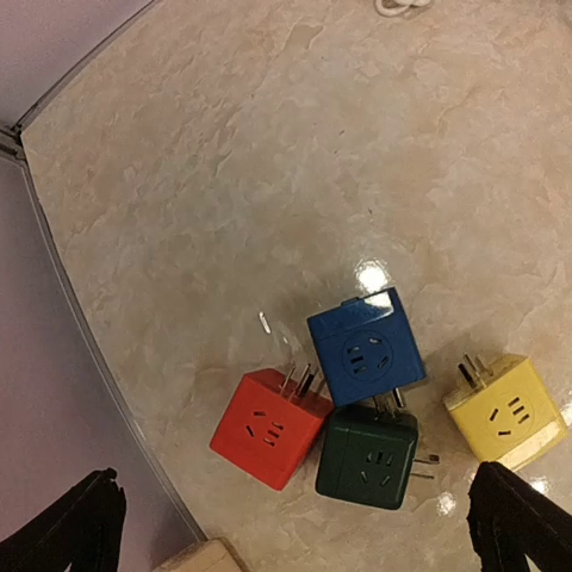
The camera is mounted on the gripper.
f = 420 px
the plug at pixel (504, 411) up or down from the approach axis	down
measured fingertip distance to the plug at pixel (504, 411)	18 cm
